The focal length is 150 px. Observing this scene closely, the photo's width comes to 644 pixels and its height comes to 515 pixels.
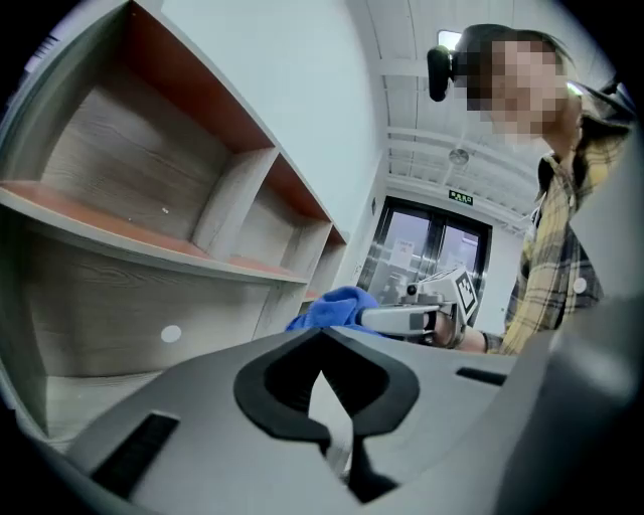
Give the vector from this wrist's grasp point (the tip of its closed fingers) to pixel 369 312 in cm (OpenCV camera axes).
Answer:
(4.4, 0.5, 4.2)

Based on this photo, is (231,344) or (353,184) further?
(353,184)

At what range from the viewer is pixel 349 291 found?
0.559 feet

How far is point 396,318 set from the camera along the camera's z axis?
0.147m

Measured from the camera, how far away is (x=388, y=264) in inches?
87.94

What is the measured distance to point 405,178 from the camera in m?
1.899

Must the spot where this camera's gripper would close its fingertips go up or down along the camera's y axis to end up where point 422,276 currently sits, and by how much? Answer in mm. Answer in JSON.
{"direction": "down", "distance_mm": 235}

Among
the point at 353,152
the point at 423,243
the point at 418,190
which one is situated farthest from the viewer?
the point at 423,243

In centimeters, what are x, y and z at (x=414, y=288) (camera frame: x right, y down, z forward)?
(14.6, 4.9, 21.4)

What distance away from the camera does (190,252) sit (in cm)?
16.9

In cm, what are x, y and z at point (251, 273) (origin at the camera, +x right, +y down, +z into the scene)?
(-12.3, 2.9, 25.5)

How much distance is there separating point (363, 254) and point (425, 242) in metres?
1.034

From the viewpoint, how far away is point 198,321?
1.008 feet

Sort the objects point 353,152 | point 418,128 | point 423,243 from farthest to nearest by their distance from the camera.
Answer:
point 423,243 > point 418,128 > point 353,152

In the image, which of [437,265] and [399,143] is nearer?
[399,143]

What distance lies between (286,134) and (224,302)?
0.512 metres

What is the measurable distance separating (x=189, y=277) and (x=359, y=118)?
113.9 centimetres

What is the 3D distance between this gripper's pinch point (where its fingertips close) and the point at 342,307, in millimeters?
46

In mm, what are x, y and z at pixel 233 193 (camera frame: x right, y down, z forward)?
(-143, -105, 221)

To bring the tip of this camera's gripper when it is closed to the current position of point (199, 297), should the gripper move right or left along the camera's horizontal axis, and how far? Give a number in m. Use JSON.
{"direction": "left", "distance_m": 0.295}

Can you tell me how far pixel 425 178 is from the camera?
1.849m

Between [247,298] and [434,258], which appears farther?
[434,258]

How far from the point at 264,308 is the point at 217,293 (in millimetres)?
203

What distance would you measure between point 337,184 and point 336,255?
0.377 m

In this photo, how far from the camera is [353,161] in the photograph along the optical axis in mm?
843

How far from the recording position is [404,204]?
92.02 inches

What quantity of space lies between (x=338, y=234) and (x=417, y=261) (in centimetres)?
204.2
